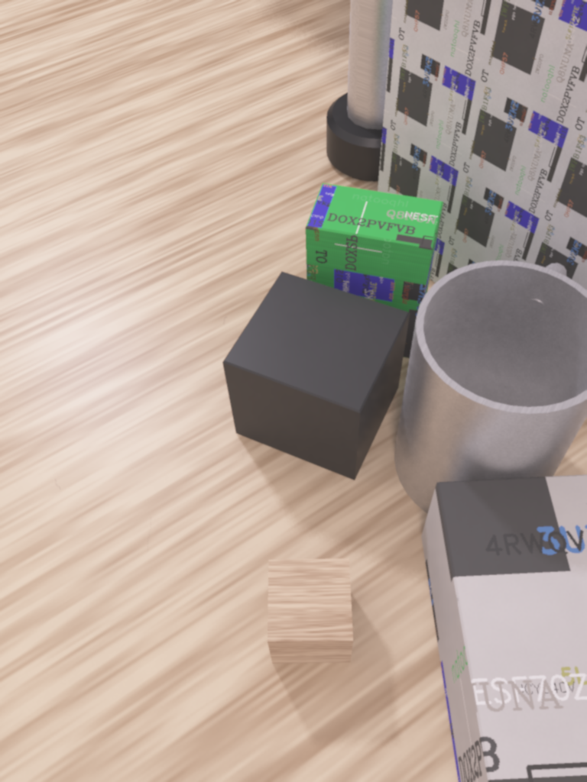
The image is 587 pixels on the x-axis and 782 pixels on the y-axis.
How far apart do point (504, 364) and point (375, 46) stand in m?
0.215

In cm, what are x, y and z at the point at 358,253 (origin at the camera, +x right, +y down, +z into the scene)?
(3.3, -6.8, 35.7)

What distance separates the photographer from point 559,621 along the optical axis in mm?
269

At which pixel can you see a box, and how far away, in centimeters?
[374,246], 35.0 centimeters

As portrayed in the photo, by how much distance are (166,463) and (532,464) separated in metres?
0.186

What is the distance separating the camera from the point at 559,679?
0.257 meters

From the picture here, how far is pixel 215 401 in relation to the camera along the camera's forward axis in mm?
402

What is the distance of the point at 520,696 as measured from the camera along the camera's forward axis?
0.254m

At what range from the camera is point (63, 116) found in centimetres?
55.8

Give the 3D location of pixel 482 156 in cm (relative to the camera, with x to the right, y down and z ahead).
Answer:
(9.4, -11.6, 35.7)

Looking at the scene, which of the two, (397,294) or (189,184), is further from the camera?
(189,184)

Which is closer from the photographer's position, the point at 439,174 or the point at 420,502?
the point at 420,502

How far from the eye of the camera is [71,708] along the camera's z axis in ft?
1.026

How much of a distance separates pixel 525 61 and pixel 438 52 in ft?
0.159

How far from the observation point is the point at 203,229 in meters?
0.481

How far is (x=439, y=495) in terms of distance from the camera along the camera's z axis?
301 millimetres

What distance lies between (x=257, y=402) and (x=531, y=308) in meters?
0.135

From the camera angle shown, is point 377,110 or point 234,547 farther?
point 377,110
